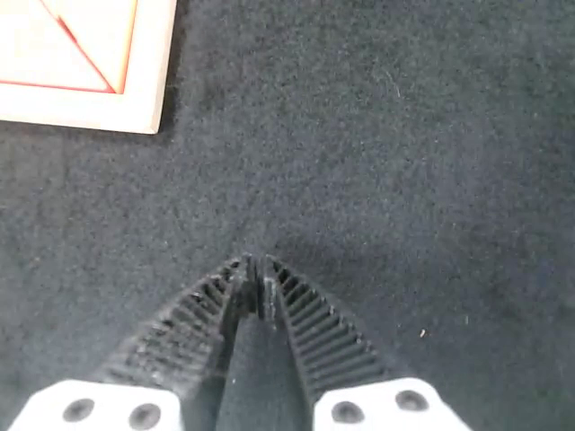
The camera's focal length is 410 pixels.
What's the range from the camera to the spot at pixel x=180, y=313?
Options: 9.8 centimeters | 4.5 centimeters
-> 9.8 centimeters
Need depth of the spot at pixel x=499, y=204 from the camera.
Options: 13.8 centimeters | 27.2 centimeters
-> 13.8 centimeters
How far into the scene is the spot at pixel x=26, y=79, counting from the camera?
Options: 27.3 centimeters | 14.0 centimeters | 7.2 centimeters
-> 14.0 centimeters
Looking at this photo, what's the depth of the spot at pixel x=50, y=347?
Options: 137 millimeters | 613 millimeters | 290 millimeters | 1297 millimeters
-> 137 millimeters
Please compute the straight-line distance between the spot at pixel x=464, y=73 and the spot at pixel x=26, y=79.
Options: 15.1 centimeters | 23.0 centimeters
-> 15.1 centimeters
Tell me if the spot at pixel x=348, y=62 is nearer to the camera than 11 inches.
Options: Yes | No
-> Yes
